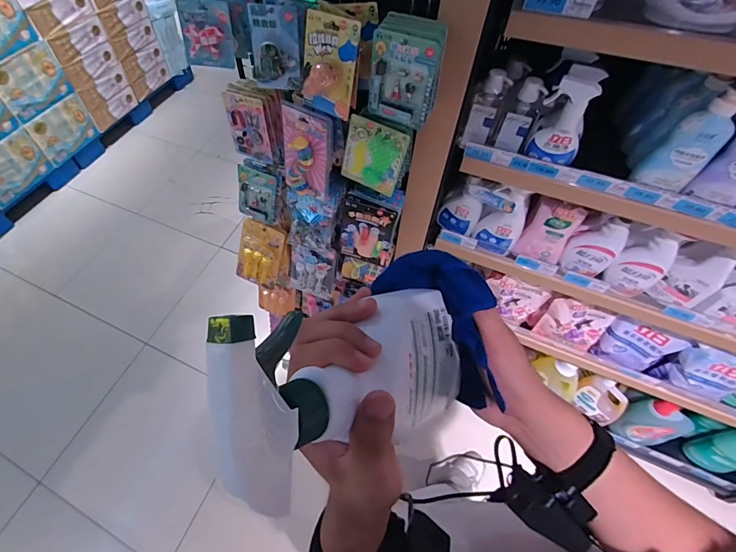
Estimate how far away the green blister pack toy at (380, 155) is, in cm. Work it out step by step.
Edge pixels: (345, 146), (404, 169)
Real size ~ 13.1 cm
Apparent size = sqrt((404 - 345)**2 + (169 - 146)**2) = 63 px
Focal length ~ 390 px
Distance = focal length * real size / apparent size = 390 * 13.1 / 63 = 81.1 cm
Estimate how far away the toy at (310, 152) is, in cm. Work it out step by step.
Edge pixels: (298, 106), (300, 195)
Real size ~ 19.4 cm
Apparent size = sqrt((300 - 298)**2 + (195 - 106)**2) = 89 px
Distance = focal length * real size / apparent size = 390 * 19.4 / 89 = 85.0 cm
